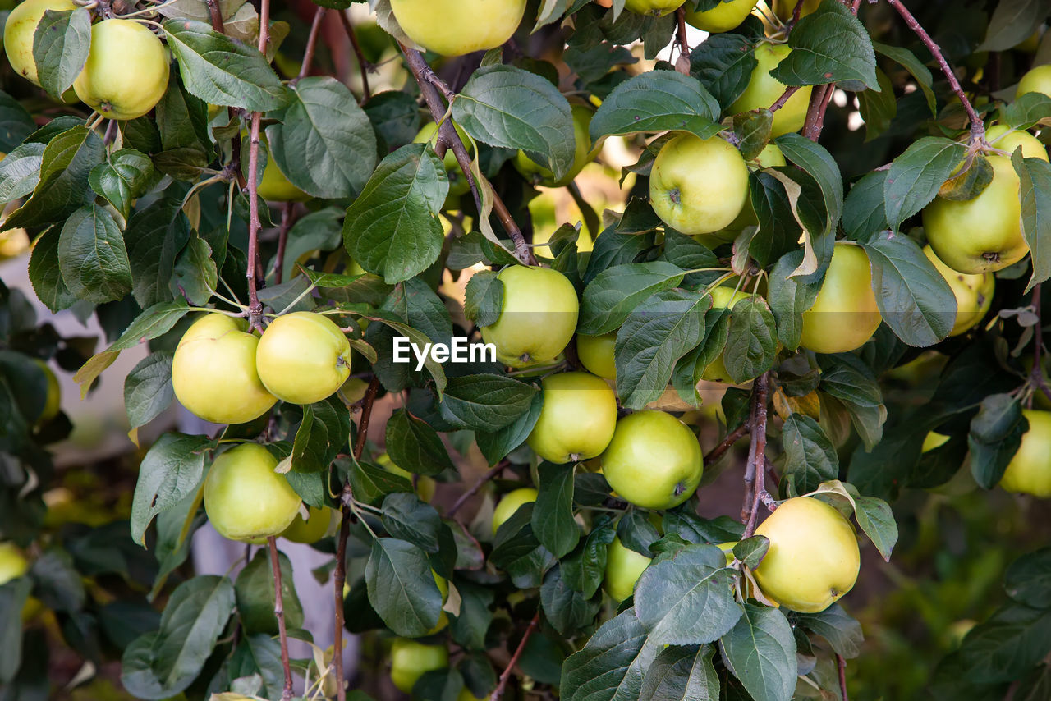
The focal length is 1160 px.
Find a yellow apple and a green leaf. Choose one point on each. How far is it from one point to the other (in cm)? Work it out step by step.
Yellow apple: at (979, 225), depth ≈ 66.1 cm
Green leaf: at (398, 216), depth ≈ 67.9 cm
Offset in the image plane ≈ 33.2 cm
Depth offset = 67.9 - 66.1 = 1.8 cm
Total distance = sqrt(offset in the image plane^2 + depth offset^2) = sqrt(33.2^2 + 1.8^2) = 33.2 cm
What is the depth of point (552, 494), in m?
0.77
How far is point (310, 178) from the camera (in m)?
0.76
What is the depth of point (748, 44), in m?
0.72
